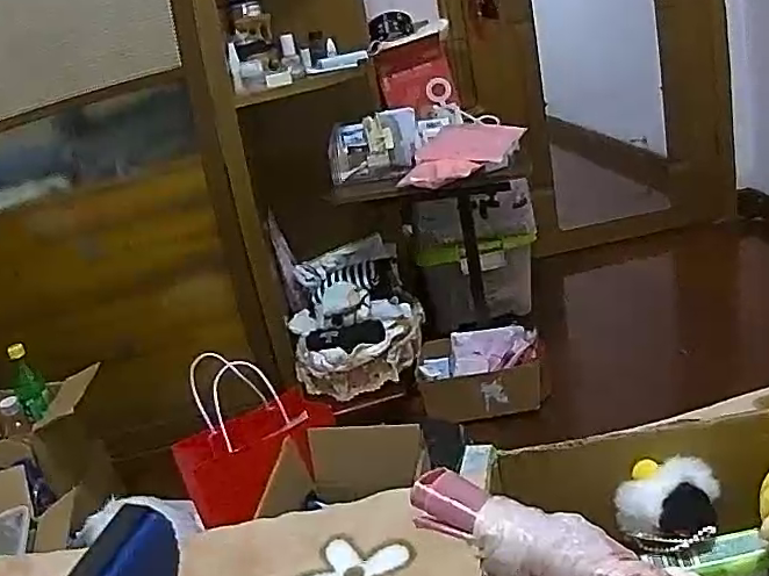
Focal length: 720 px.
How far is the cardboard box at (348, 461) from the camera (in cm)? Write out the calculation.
Actual span ≈ 21.2 cm
Edge pixels: (270, 476), (424, 447)
Apparent span = √((424 - 270)² + (476 - 447)²) = 157 px
Distance from the camera = focal length · actual span / apparent span = 720 · 21.2 / 157 = 97.2 cm
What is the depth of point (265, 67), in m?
1.306
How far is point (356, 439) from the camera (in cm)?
98.1
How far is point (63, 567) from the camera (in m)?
0.503
